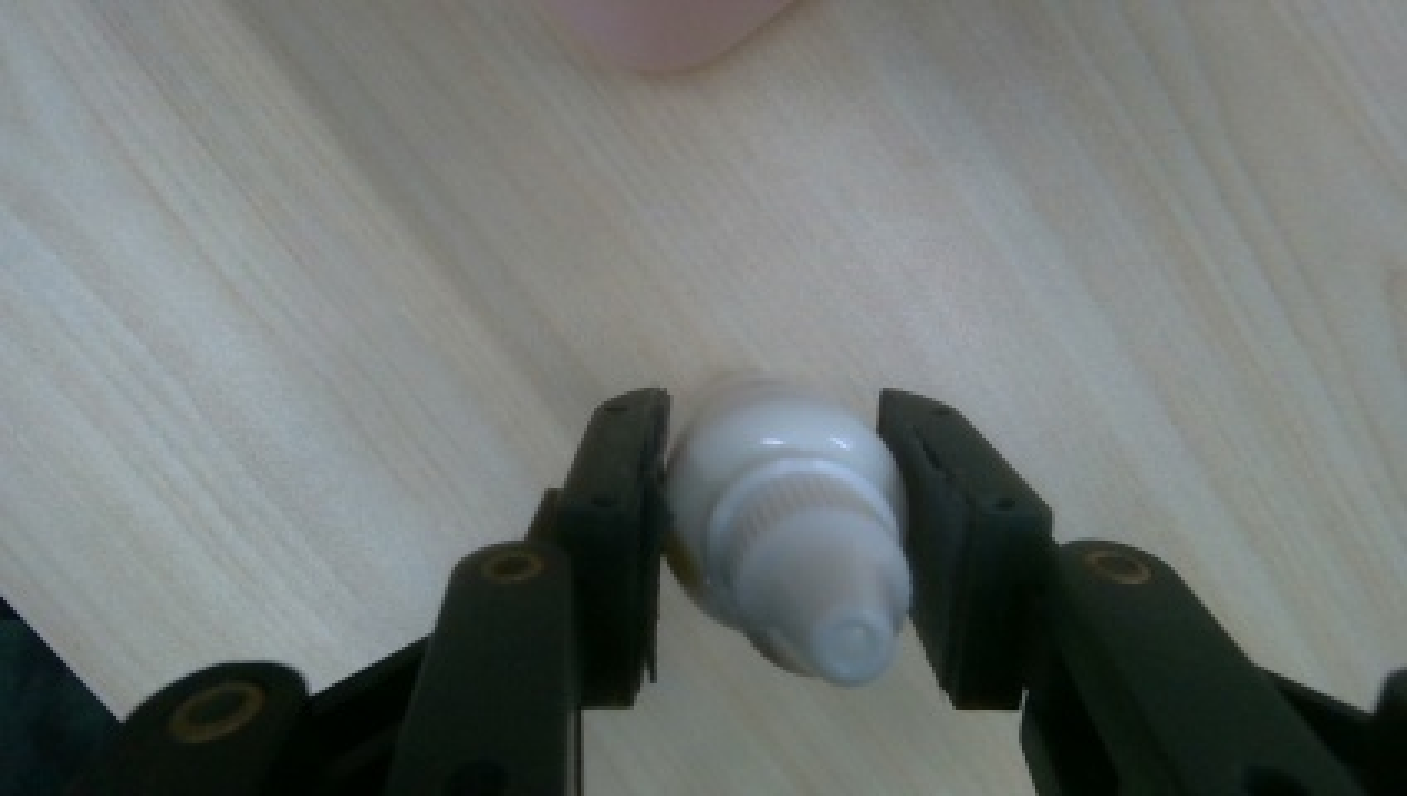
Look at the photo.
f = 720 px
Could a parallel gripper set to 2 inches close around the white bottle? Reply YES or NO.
YES.

